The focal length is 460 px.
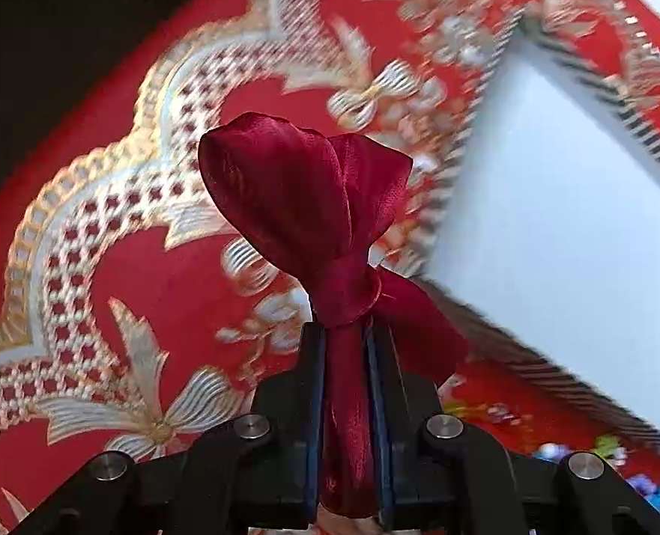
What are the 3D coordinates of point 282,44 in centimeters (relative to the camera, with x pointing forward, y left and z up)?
(24.0, 2.8, 12.6)

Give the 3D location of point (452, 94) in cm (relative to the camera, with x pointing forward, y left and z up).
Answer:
(27.2, -7.8, 10.9)

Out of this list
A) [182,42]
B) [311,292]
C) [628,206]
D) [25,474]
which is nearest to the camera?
[311,292]

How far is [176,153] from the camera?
0.681ft

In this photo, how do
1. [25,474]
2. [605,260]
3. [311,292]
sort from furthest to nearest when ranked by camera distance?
[605,260], [25,474], [311,292]

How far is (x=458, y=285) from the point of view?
0.235 metres

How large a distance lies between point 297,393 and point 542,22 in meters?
0.310

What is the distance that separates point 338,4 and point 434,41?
2.76 inches

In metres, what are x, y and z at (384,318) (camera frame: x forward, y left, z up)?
(0.120, -0.014, -0.013)

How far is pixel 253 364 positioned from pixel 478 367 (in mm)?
116

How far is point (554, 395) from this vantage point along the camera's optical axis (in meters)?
0.243

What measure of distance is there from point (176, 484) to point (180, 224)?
0.480 ft

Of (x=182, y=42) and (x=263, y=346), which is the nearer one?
(x=263, y=346)

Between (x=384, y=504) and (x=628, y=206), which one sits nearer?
(x=384, y=504)

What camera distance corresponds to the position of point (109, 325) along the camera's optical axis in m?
0.181

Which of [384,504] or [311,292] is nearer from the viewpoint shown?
[384,504]

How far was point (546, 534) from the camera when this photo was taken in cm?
6.5

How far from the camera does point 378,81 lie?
0.256 m

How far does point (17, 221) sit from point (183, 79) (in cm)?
11.0

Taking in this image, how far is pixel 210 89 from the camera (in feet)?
0.722

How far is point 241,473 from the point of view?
2.86 inches

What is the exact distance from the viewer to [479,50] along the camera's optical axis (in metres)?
0.292

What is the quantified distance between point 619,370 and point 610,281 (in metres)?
0.062
